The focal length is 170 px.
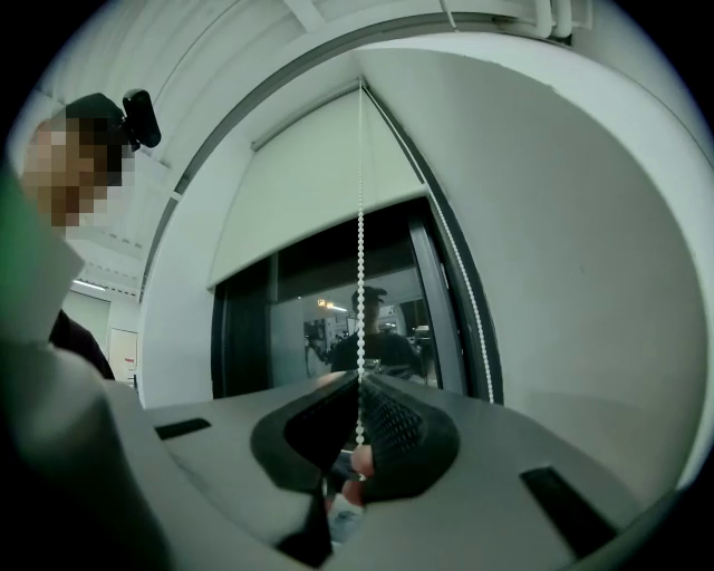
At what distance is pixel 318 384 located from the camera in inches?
3.21

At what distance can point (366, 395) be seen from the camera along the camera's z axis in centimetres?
9.1

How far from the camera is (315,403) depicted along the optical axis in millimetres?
64

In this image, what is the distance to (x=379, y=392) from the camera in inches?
3.16

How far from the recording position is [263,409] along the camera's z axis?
0.051 m

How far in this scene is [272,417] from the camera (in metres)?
0.048

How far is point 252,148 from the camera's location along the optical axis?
798 mm

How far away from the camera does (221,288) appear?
0.532 meters

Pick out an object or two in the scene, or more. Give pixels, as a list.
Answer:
- chain [359, 258]
